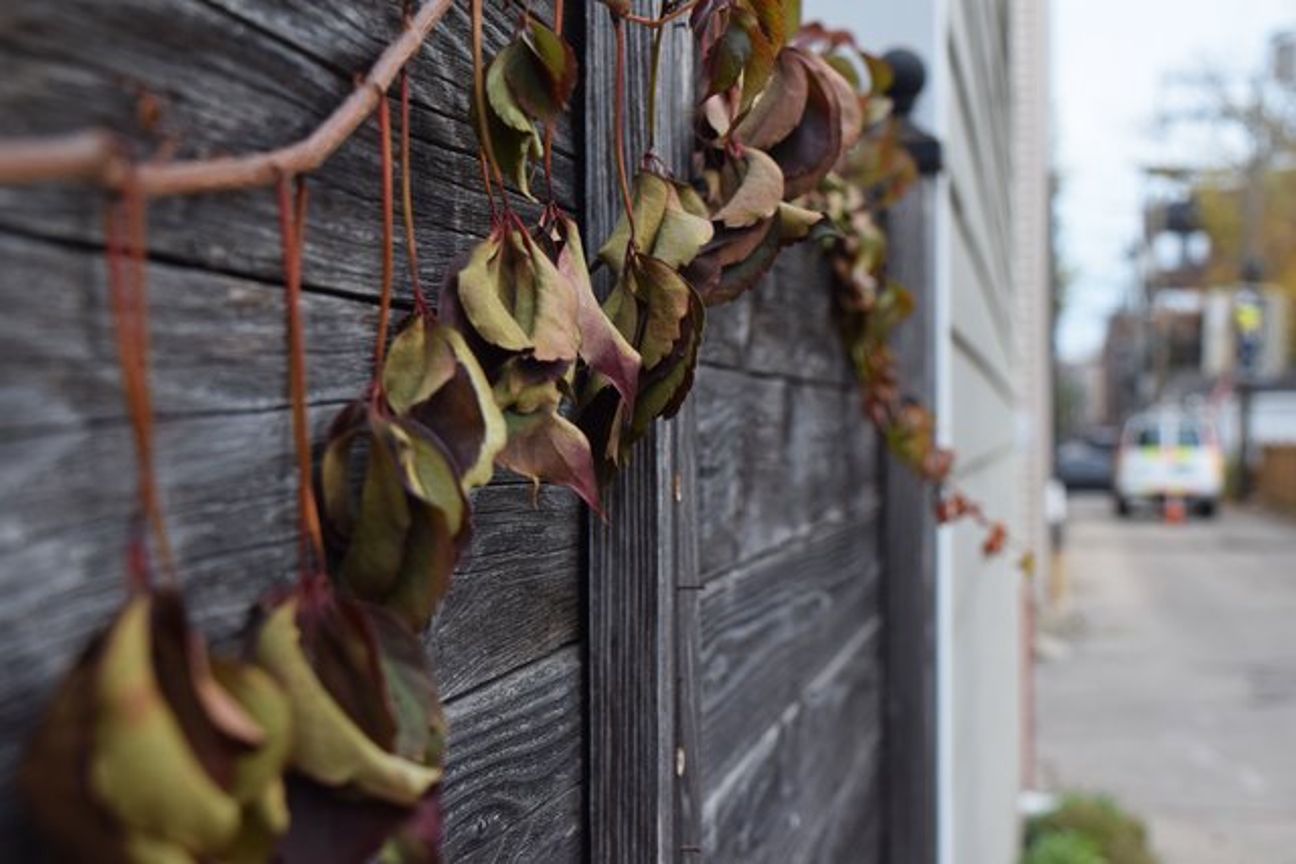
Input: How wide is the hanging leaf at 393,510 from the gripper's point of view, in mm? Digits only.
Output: 45
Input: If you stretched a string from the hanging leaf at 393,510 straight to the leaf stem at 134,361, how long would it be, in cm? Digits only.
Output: 13.4
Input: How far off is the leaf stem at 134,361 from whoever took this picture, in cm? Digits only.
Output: 64.8
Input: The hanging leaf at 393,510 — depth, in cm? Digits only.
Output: 76.0
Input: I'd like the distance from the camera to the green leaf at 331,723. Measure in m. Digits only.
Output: 0.693
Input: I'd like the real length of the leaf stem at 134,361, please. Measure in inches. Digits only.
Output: 4.4
